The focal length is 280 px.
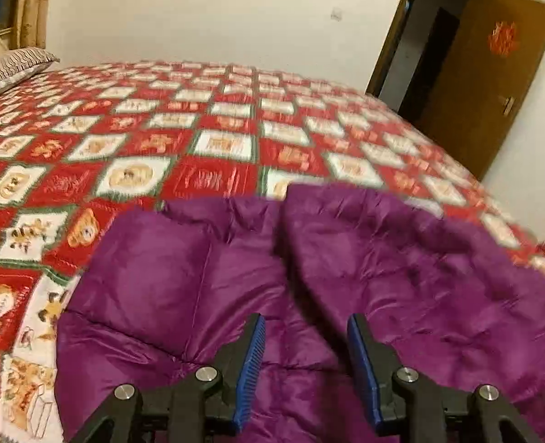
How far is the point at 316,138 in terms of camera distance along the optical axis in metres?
0.493

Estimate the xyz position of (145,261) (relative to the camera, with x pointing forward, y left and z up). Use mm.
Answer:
(161, 79, -23)

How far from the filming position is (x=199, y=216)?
0.717ft

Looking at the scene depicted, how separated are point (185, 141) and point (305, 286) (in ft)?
0.979

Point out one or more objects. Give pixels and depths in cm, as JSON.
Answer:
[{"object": "bed", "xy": [165, 139], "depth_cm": 37.9}, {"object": "purple jacket", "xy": [302, 298], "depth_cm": 17.9}]

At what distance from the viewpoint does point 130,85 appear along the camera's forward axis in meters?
0.611

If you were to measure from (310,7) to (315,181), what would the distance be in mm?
1892

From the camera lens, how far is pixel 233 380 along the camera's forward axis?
0.229 feet

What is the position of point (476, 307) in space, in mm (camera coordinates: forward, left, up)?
(184, -171, -70)

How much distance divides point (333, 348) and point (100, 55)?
87.16 inches

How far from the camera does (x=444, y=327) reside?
17.4cm

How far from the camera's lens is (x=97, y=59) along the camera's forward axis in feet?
4.806

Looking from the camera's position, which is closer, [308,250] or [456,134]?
[308,250]

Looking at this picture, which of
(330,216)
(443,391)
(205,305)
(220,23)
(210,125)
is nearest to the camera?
(443,391)

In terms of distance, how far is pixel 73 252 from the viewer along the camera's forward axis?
7.77 inches

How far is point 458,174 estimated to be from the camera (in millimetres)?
586

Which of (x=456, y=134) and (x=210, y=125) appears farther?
(x=456, y=134)

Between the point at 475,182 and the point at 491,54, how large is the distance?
195.1cm
